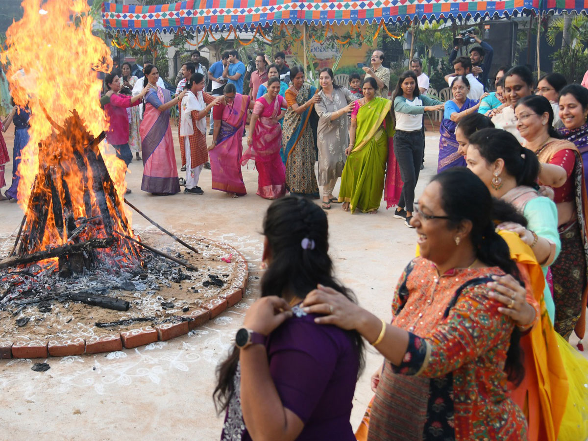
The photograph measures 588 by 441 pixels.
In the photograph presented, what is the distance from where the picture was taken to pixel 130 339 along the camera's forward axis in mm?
3889

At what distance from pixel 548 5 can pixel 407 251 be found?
28.9 ft

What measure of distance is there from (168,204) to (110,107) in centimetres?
225

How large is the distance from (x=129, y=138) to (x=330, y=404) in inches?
445

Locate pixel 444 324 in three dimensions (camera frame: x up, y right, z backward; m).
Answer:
(-0.31, 0.45, -1.70)

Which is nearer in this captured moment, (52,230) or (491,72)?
(52,230)

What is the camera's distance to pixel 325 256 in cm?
163

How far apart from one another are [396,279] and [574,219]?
2.12m

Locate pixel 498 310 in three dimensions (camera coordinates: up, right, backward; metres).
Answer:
(-0.27, 0.61, -1.70)

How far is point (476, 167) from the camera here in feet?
8.57

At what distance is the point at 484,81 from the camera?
1035cm

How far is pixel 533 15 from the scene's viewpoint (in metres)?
13.8

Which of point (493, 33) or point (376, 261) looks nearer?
point (376, 261)

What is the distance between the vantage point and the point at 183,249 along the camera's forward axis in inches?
230

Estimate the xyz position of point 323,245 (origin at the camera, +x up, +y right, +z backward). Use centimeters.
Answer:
(-7, 8, -163)

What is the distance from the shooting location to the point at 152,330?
157 inches

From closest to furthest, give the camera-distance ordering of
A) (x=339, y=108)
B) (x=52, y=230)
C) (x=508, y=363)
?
(x=508, y=363)
(x=52, y=230)
(x=339, y=108)

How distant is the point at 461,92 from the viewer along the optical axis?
21.4 ft

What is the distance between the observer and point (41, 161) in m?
4.99

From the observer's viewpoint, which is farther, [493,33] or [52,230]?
[493,33]

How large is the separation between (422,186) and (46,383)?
22.9 feet

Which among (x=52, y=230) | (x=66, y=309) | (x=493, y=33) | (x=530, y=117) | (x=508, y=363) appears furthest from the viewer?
(x=493, y=33)

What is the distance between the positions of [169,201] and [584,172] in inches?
236
